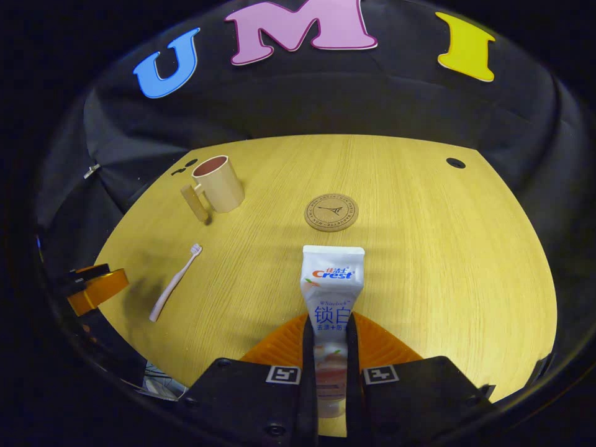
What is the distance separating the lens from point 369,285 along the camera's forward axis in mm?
241

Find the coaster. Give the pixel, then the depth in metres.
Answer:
(331, 213), 0.344 metres

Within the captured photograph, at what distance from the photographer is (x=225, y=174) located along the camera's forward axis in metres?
0.34

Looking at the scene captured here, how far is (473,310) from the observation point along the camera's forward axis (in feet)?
0.55

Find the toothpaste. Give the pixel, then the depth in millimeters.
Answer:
(332, 279), 116 millimeters

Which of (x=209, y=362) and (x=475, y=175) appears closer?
(x=209, y=362)

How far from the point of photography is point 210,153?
0.67 meters

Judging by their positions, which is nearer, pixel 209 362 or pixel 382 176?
pixel 209 362

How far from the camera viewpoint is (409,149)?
0.46 meters

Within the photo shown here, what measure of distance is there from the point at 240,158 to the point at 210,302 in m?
0.47

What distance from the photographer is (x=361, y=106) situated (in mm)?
446

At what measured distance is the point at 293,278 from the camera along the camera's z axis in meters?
0.27

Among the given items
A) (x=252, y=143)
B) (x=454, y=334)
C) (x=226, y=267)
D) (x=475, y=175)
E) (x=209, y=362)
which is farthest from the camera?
(x=252, y=143)

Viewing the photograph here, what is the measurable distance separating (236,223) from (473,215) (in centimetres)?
46.2

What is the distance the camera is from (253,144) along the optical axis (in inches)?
24.73

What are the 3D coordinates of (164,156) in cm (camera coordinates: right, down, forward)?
(-62.7, -35.2, 72.3)

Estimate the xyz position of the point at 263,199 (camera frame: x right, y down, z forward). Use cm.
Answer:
(-7.2, -5.6, 40.6)

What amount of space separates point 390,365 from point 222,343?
242mm

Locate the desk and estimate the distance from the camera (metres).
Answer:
(452, 261), 0.230 metres

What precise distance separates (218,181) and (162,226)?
8.89 inches
